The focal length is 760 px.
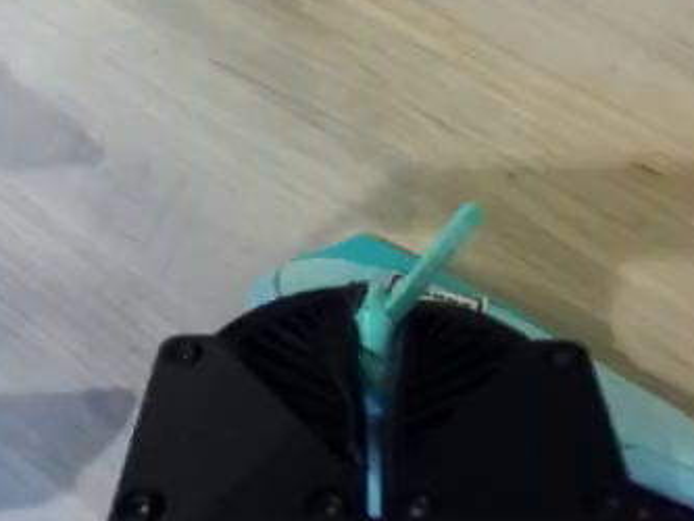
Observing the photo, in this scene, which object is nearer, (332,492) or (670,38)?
(332,492)

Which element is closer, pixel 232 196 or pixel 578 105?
pixel 578 105

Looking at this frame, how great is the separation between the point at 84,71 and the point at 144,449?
0.790ft

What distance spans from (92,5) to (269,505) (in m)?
0.272

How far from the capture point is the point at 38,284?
324 millimetres

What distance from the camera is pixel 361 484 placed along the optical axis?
0.367ft

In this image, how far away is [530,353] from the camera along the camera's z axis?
140 millimetres

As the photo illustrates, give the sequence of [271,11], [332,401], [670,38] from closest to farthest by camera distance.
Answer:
[332,401] → [670,38] → [271,11]

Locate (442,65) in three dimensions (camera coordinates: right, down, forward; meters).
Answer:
(0.038, -0.077, 0.296)

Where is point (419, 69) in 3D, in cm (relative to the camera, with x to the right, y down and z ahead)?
(2.9, -7.5, 29.7)

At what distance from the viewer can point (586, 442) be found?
11.7 centimetres

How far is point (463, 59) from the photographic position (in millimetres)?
294

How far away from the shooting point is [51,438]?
32.3 cm

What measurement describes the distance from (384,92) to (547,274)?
0.312ft

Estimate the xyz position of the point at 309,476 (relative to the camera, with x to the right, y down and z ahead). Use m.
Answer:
(-0.005, 0.032, 0.113)

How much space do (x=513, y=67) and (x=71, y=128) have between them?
183 mm

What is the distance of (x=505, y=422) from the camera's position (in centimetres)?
12.2

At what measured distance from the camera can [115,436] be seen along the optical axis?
319 millimetres

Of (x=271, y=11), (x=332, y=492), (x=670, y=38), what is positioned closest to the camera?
(x=332, y=492)

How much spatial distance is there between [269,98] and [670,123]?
0.155 metres

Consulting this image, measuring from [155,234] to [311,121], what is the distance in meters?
0.079

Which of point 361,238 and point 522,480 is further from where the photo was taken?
point 361,238

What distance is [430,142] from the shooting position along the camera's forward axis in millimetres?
297
